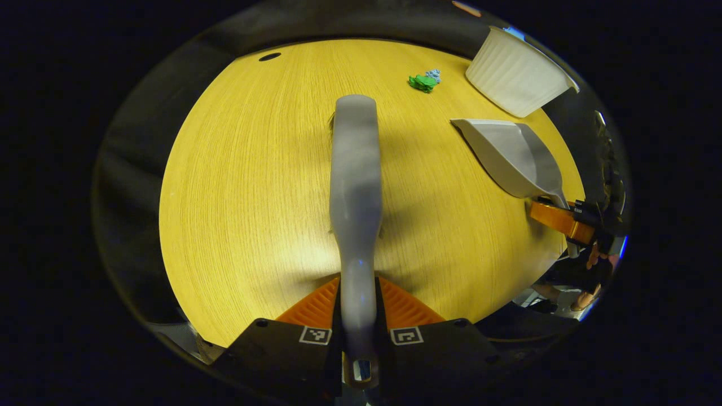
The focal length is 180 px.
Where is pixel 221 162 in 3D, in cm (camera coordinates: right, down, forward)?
(-16.1, -5.8, 15.6)

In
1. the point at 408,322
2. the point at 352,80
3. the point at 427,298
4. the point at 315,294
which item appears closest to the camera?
the point at 408,322

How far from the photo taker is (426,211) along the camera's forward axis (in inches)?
6.54

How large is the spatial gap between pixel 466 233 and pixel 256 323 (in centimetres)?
19.7

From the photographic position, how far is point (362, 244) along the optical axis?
0.098m

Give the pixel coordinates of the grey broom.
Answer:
(355,175)

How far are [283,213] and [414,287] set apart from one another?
5.65 inches

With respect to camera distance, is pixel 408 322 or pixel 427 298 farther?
pixel 427 298

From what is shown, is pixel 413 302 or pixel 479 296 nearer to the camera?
pixel 413 302

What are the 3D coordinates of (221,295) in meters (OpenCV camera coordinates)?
(-0.147, 0.107, 0.124)

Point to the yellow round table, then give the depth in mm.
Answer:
[248, 180], 155 mm

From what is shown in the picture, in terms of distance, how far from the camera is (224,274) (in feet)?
0.435

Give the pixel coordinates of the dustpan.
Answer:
(511,158)

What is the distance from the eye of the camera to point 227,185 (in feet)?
0.500

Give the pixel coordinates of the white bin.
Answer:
(515, 73)

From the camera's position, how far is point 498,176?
168 millimetres

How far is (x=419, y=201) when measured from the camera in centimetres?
16.8

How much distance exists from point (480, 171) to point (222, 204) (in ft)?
0.986

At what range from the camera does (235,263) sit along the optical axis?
137mm

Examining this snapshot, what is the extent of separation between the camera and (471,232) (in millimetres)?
167
